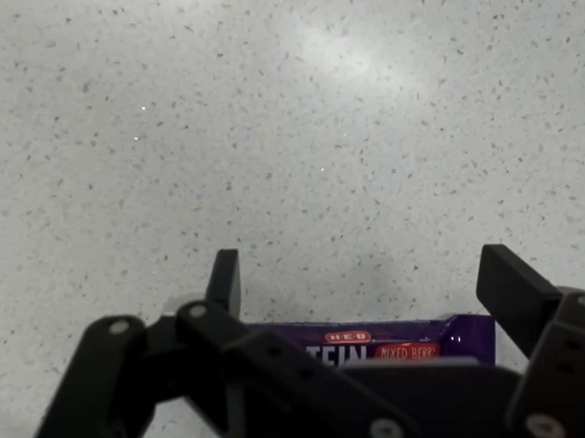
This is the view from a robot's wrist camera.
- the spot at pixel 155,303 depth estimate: 0.22 metres
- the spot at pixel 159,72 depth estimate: 0.21 metres
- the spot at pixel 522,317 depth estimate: 0.13 metres
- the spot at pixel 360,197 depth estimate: 0.22 metres
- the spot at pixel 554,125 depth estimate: 0.23 metres
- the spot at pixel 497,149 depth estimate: 0.23 metres
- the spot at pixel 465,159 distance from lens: 0.23 metres
